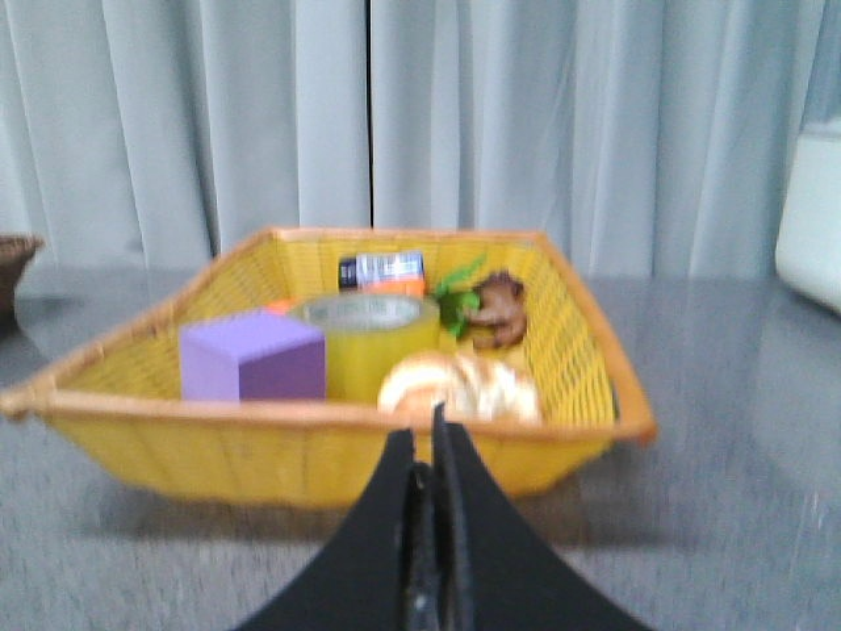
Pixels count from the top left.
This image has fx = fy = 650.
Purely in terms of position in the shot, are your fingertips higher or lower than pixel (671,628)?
In the shot, the fingertips appear higher than pixel (671,628).
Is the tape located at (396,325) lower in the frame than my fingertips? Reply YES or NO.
NO.
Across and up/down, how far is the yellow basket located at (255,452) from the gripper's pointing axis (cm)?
It's 7.6 cm to the left and 9.6 cm down.
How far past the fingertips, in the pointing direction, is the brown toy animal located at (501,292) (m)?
0.428 m forward.
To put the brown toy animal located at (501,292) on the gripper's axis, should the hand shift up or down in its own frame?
Shift down.
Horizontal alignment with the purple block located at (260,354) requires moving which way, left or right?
I'm going with left.
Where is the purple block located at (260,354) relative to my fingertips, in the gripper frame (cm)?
Using the gripper's own axes, the move from the fingertips to the purple block located at (260,354) is 8.6 cm to the left, 7.4 cm down and 20.9 cm forward.
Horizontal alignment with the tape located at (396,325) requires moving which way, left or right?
Looks like left.
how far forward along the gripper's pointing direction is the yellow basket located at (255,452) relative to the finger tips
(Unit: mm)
151 mm more.
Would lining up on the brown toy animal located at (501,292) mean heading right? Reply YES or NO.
YES
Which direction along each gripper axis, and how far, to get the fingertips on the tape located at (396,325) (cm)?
The hand-frame displacement from the fingertips to the tape located at (396,325) is 1.9 cm to the left, 10.1 cm down and 31.1 cm forward.
